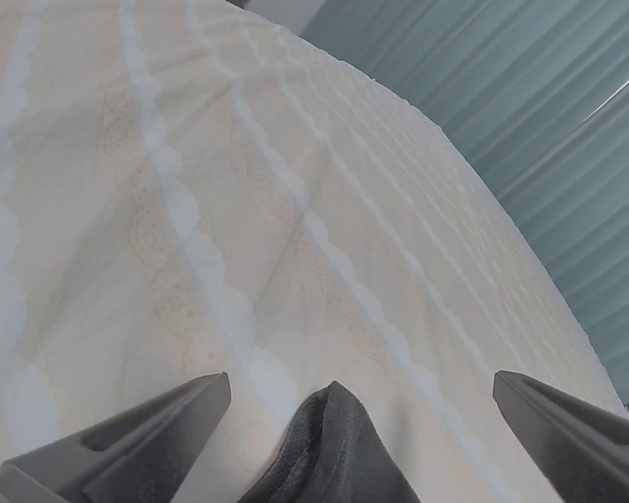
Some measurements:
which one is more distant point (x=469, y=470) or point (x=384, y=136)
Point (x=384, y=136).
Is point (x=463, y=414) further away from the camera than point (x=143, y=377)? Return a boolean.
True
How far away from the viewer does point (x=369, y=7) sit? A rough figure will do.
Roughly 134 cm.
